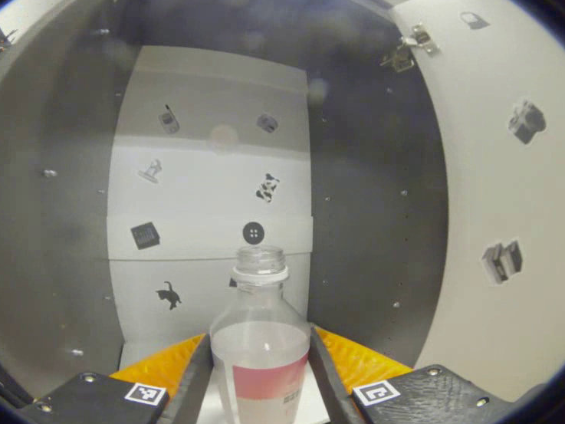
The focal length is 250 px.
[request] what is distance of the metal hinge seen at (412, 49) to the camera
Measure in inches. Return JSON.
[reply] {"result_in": 9.4}
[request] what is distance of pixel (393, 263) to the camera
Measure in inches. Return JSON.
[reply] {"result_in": 12.4}
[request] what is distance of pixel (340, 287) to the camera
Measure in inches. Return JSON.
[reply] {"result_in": 16.3}
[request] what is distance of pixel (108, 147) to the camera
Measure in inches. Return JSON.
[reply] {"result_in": 11.5}
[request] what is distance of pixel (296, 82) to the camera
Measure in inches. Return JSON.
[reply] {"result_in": 19.5}
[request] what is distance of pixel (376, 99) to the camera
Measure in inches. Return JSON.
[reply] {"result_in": 13.0}
